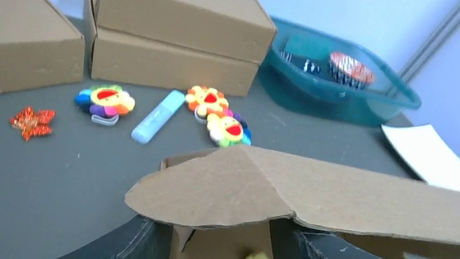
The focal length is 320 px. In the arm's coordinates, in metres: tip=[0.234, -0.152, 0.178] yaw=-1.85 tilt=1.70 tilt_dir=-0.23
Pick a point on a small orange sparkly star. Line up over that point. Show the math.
Small orange sparkly star: at (34, 124)
Spot straight below the gripper: (220, 203)
Offset right in the picture ≈ -0.159 m
Offset up in the picture ≈ 0.187 m
Picture right, in the arm's axes = (cos(yaw), sin(yaw)) = (cos(-1.85), sin(-1.85)) = (-0.276, -0.961)
Picture up, in the arm's axes = (-sin(yaw), cos(yaw)) = (0.961, -0.276)
Move = offset right × picture right + offset up × picture up = -0.159 × (-0.276, -0.961) + 0.187 × (0.961, -0.276) = (0.224, 0.101) m
New position = tip + move = (0.234, -0.152) + (0.224, 0.101) = (0.458, -0.051) m
Distance to move = √(0.224² + 0.101²) = 0.246 m
Already lined up (within 0.02 m)? 0.246 ≥ 0.02, so no
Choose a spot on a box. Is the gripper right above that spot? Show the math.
Box: at (176, 4)
Spot straight below the gripper: (220, 203)
Offset right in the picture ≈ -0.050 m
Offset up in the picture ≈ 0.367 m
Picture right, in the arm's axes = (cos(yaw), sin(yaw)) = (cos(-1.85), sin(-1.85)) = (-0.276, -0.961)
Picture up, in the arm's axes = (-sin(yaw), cos(yaw)) = (0.961, -0.276)
Move = offset right × picture right + offset up × picture up = -0.050 × (-0.276, -0.961) + 0.367 × (0.961, -0.276) = (0.366, -0.053) m
New position = tip + move = (0.234, -0.152) + (0.366, -0.053) = (0.600, -0.205) m
Distance to move = √(0.366² + (-0.053)²) = 0.370 m
Lined up (within 0.02 m)? 0.370 ≥ 0.02, so no
